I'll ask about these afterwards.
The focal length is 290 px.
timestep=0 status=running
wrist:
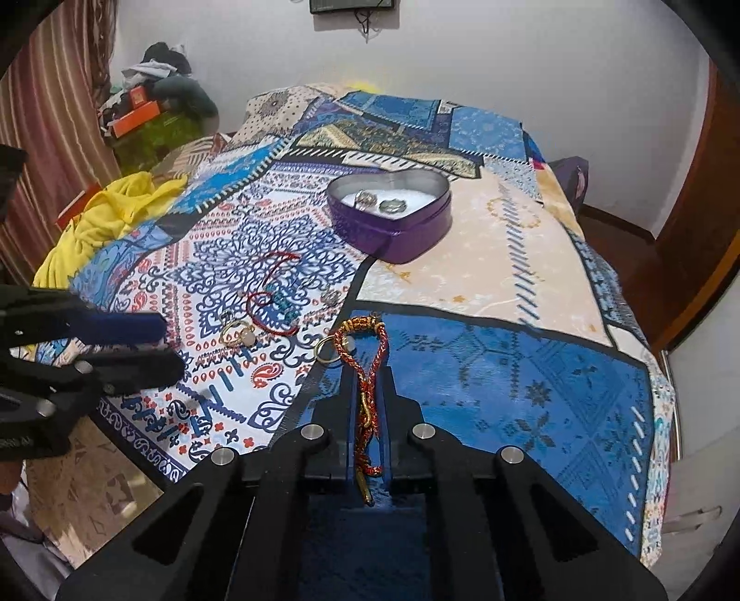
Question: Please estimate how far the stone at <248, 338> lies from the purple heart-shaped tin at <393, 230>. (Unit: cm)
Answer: 10.9 centimeters

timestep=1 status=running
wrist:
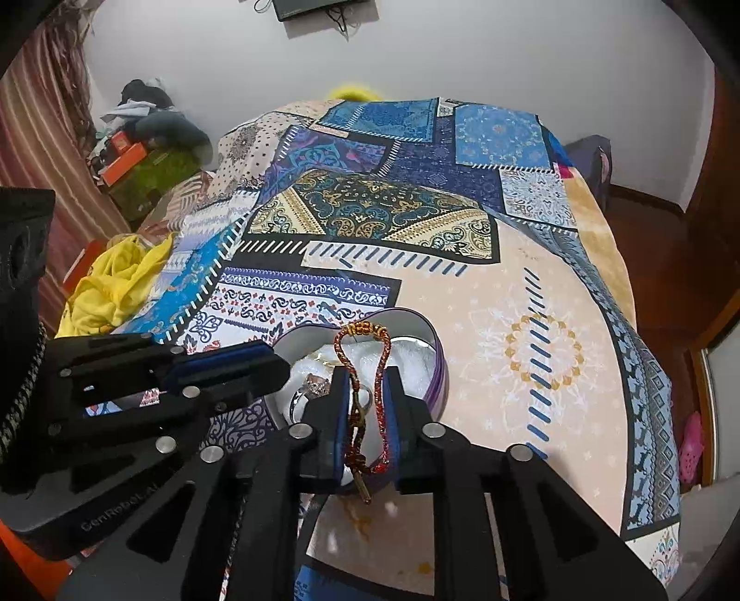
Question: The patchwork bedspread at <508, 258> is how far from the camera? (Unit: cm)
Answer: 20.2 centimeters

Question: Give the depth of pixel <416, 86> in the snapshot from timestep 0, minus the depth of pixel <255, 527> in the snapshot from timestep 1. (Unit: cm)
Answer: 102.4 centimeters

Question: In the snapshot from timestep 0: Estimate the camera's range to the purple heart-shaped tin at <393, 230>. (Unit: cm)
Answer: 17.5 centimeters

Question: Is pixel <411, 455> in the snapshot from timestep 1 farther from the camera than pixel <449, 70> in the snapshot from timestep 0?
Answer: no

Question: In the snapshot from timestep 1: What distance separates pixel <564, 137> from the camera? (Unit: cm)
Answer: 93.4 centimeters

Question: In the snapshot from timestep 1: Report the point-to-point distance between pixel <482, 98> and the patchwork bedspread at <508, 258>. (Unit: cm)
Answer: 122.0 centimeters

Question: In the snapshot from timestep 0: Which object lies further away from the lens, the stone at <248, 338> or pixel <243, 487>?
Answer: the stone at <248, 338>

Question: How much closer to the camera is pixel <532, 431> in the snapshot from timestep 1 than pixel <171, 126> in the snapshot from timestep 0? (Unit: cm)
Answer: 99.2 centimeters

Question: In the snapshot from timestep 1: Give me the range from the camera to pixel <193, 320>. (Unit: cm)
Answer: 22.3 centimeters

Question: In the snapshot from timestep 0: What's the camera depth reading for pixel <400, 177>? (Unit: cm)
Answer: 23.3 centimeters

